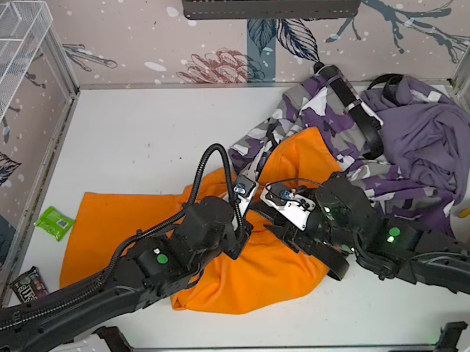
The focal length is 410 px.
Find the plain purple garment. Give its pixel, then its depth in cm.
(431, 141), 101.3 cm
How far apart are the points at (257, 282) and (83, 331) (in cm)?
37.4
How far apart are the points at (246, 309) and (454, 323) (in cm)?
36.5
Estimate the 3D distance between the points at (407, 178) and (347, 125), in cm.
19.5
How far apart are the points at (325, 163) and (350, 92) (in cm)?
20.6
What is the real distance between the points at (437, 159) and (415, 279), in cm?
45.3
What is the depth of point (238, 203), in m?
0.660
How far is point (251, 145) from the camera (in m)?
1.068
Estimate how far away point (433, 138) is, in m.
1.015
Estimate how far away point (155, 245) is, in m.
0.591
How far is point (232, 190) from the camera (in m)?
0.664
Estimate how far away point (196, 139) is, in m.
1.093
